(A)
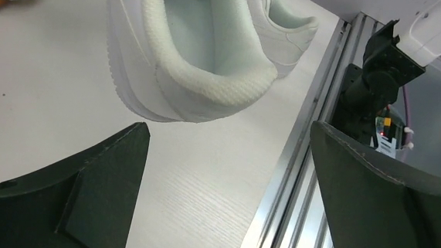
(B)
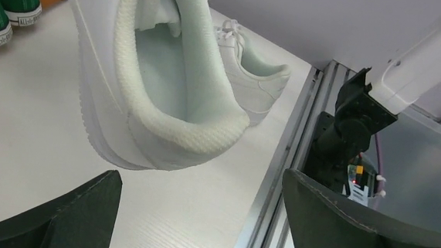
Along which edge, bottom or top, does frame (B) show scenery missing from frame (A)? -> top
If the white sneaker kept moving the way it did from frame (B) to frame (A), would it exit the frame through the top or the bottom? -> the top
